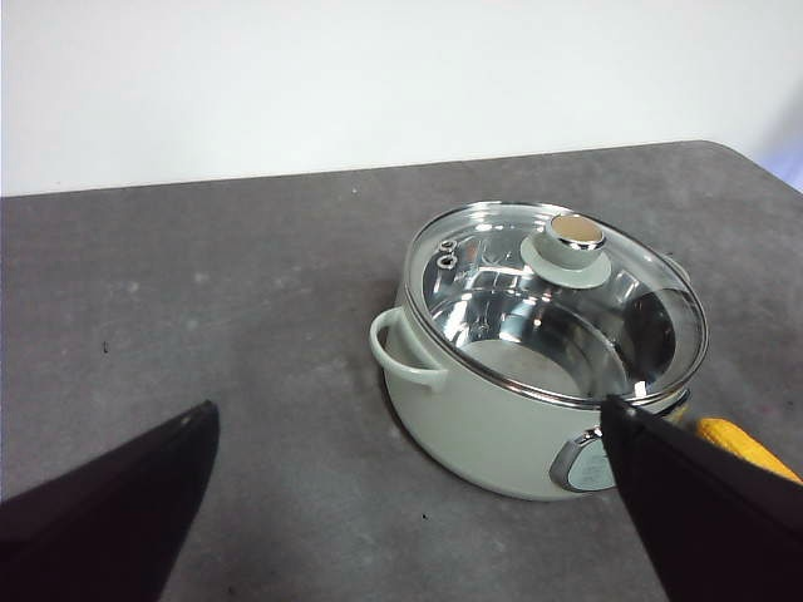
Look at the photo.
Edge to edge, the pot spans 0.206 m.
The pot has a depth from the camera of 0.392 m.
